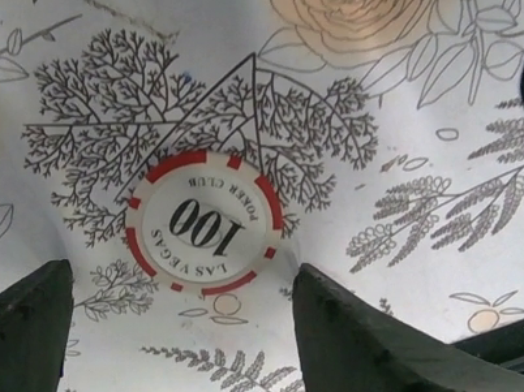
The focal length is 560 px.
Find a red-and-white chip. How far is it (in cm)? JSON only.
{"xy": [205, 214], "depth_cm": 14.6}
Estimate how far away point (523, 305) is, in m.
0.156
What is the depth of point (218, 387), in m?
0.167
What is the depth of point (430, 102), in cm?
13.4
